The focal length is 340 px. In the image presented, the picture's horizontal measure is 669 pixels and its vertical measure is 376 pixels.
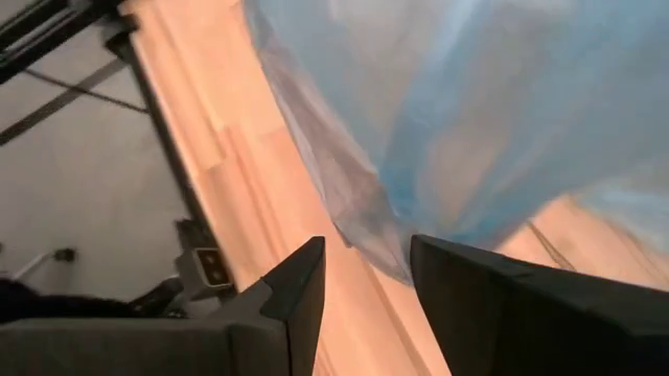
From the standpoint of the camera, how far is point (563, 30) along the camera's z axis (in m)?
0.335

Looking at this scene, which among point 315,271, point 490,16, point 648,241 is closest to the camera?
point 315,271

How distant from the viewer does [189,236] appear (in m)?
0.357

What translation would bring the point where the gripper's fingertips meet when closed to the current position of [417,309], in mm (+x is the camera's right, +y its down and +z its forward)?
(69, 98, 217)

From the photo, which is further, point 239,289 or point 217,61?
point 217,61

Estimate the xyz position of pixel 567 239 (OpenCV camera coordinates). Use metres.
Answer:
(0.215, 0.046, 0.312)

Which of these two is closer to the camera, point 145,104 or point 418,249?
point 418,249

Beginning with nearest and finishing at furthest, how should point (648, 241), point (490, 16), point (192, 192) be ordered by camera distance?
1. point (648, 241)
2. point (490, 16)
3. point (192, 192)

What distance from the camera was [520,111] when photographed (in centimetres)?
33.0

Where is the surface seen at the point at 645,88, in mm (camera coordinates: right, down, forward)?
(293, -96, 317)

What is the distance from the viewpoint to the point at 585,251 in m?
0.306

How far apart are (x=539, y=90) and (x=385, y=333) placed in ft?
0.931

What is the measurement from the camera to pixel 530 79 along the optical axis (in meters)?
0.332

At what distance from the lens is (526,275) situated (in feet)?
0.204

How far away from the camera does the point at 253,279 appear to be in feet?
1.205

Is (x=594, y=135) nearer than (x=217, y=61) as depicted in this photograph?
Yes

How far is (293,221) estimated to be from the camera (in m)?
0.370

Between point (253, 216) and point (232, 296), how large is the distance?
3.45 inches

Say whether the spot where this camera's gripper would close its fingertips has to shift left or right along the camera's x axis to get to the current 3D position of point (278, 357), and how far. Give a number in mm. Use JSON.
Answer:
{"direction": "left", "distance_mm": 21}

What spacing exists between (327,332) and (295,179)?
0.165 metres

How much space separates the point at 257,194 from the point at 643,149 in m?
0.385

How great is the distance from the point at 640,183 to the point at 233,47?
46.5 centimetres

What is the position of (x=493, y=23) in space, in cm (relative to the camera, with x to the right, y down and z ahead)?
(16.1, -16.9, 34.0)

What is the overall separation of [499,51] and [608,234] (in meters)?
0.202

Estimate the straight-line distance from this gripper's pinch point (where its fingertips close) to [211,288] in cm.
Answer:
26.5

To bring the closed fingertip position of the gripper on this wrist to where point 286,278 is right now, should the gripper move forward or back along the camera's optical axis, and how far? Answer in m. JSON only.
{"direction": "back", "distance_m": 0.034}

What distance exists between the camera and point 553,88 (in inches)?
12.99
